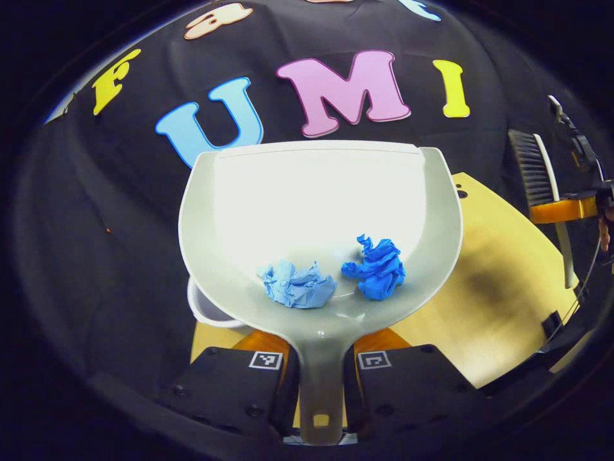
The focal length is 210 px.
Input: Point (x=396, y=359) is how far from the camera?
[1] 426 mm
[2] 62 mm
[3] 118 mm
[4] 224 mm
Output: 2
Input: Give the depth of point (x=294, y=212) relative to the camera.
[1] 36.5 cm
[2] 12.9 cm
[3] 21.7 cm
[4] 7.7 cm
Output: 2
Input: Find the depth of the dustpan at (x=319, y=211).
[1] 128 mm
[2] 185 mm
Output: 1
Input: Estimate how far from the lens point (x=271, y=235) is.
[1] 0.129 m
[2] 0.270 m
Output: 1
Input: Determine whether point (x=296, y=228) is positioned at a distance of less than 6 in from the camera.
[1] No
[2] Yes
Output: 2
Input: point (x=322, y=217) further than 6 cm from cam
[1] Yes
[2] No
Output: 1
